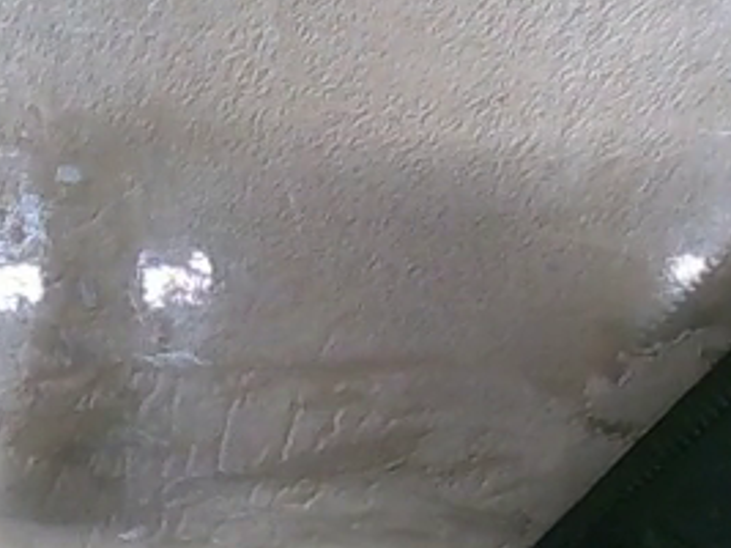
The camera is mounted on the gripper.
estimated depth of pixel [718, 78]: 13.1 centimetres
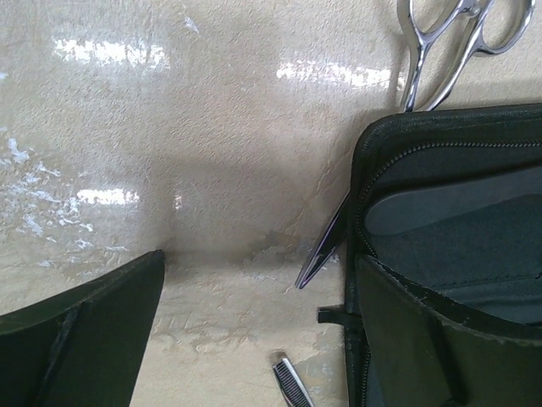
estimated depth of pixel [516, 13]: 12.7 centimetres
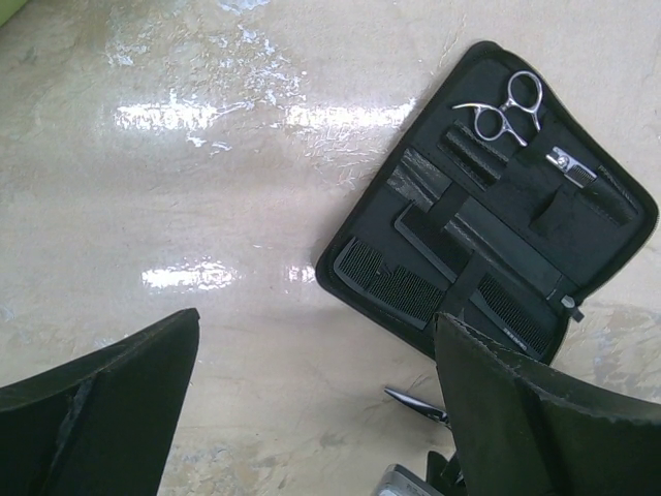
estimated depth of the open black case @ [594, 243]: 33.4 centimetres
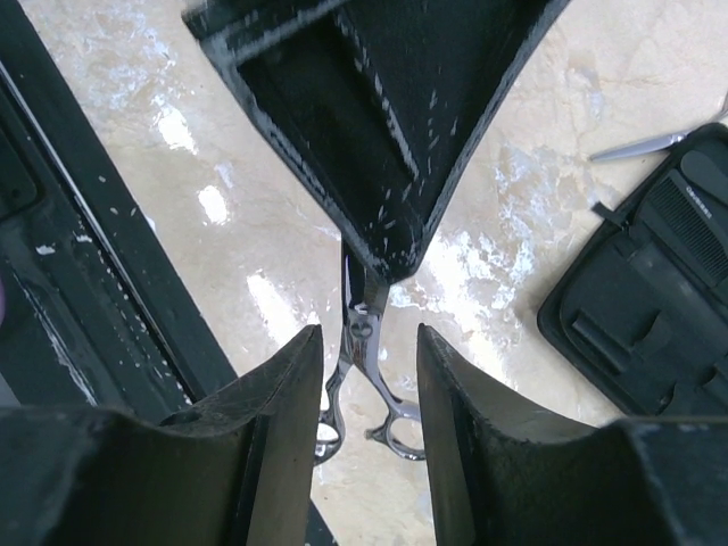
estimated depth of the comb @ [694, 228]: 34.3 centimetres
